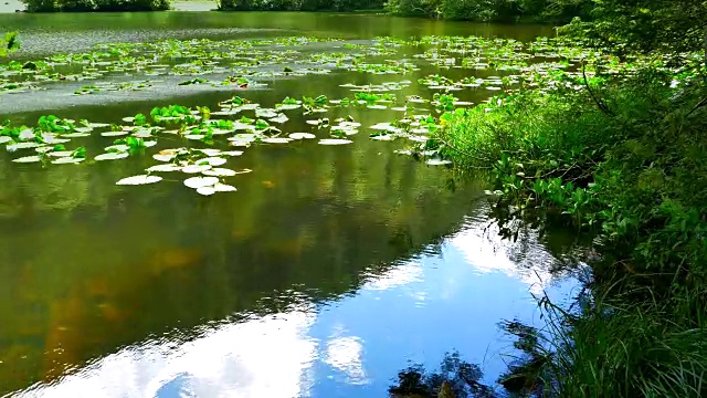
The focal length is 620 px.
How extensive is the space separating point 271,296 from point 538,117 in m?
3.67

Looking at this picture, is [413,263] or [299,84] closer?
[413,263]

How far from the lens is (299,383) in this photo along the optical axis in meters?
2.91

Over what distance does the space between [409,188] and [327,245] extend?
1.54 meters

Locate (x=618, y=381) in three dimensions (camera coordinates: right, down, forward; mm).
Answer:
(945, 653, 2227)

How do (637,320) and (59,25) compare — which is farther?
(59,25)

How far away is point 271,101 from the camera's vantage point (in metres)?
9.35

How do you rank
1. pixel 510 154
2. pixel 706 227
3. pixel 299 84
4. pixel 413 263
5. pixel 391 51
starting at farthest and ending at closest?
pixel 391 51 → pixel 299 84 → pixel 510 154 → pixel 413 263 → pixel 706 227

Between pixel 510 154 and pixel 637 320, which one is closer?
pixel 637 320

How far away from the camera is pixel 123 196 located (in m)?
5.29

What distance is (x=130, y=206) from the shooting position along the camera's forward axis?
5082 millimetres

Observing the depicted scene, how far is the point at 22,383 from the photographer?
2.87 m

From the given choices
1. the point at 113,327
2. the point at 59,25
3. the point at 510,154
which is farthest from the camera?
the point at 59,25

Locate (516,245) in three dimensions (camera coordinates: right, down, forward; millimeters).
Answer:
(1175, 338, 4496)

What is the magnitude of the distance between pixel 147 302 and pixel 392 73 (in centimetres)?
948

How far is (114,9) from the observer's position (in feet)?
120

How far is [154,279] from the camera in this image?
3.86 metres

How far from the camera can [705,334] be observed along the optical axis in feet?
7.39

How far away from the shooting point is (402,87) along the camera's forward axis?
415 inches

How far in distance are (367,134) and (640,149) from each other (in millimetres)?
5126

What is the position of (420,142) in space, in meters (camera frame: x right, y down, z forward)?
(0.76, -0.64, 7.07)

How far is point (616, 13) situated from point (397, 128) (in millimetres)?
4194

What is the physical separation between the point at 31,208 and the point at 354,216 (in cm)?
261
